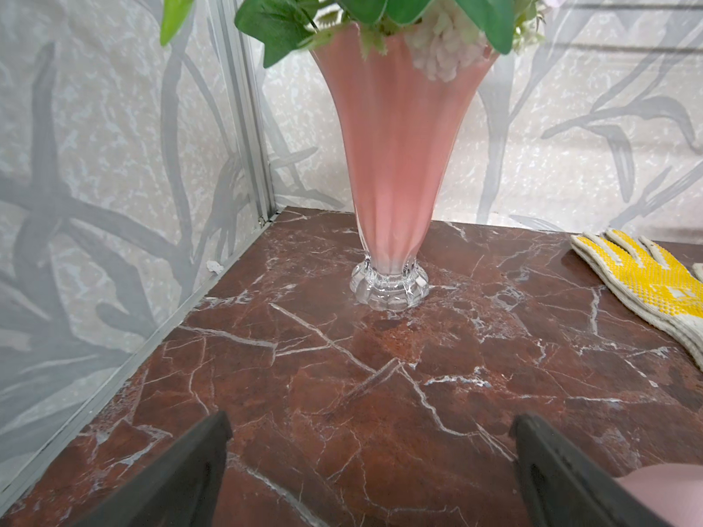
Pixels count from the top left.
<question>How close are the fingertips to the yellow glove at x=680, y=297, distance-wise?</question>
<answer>41.0 centimeters.</answer>
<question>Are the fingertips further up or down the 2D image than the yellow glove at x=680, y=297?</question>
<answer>Down.</answer>
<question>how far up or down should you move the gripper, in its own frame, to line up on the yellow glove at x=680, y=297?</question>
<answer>Down 9.0 centimeters.</answer>
